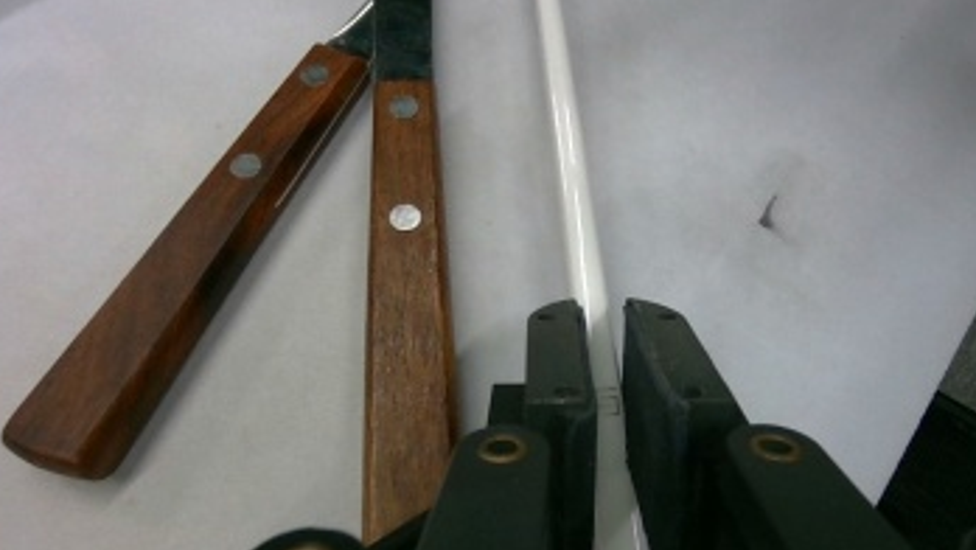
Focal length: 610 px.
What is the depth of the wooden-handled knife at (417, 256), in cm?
11.2
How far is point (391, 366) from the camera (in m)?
0.102
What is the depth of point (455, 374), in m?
0.106
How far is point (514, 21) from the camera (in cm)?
15.6
